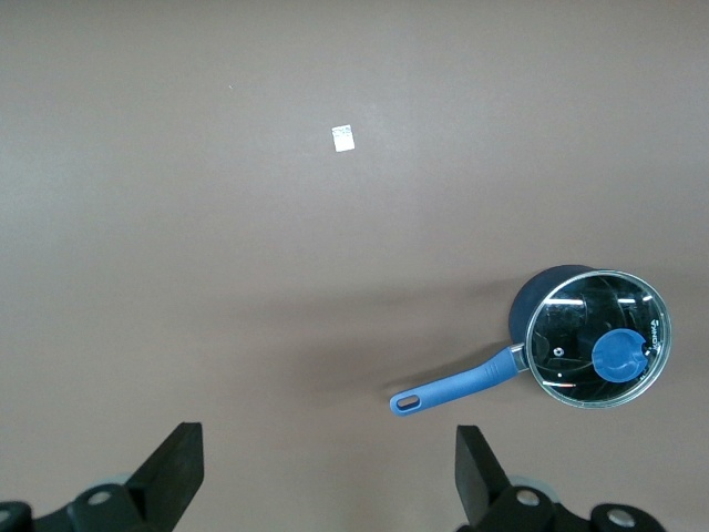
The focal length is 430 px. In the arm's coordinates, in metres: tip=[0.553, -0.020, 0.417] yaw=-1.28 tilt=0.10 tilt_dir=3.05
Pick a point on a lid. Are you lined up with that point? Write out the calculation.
Lid: pixel (599, 333)
Spot straight below the gripper: (362, 259)
Offset right in the picture ~ 0.274 m
Offset up in the picture ~ -0.073 m
Picture right, in the arm's axes = (cos(yaw), sin(yaw)) = (cos(-1.28), sin(-1.28)) = (0.287, -0.958)
Picture up, in the arm's axes = (-sin(yaw), cos(yaw)) = (0.958, 0.287)
Move = offset right * picture right + offset up * picture up = 0.274 * (0.287, -0.958) + (-0.073) * (0.958, 0.287) = (0.009, -0.283) m
Target = tip + move = (0.553, -0.020) + (0.009, -0.283) = (0.562, -0.303) m
Distance to move = sqrt(0.009**2 + (-0.283)**2) = 0.283 m
Lined up (within 0.02 m)? 0.283 >= 0.02, so no
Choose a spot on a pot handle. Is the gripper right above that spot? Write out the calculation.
Pot handle: pixel (505, 365)
Spot straight below the gripper: (362, 259)
Offset right in the picture ~ 0.173 m
Offset up in the picture ~ -0.117 m
Picture right, in the arm's axes = (cos(yaw), sin(yaw)) = (cos(-1.28), sin(-1.28)) = (0.287, -0.958)
Picture up, in the arm's axes = (-sin(yaw), cos(yaw)) = (0.958, 0.287)
Move = offset right * picture right + offset up * picture up = 0.173 * (0.287, -0.958) + (-0.117) * (0.958, 0.287) = (-0.062, -0.199) m
Target = tip + move = (0.553, -0.020) + (-0.062, -0.199) = (0.491, -0.219) m
Distance to move = sqrt((-0.062)**2 + (-0.199)**2) = 0.208 m
Lined up (within 0.02 m)? 0.208 >= 0.02, so no
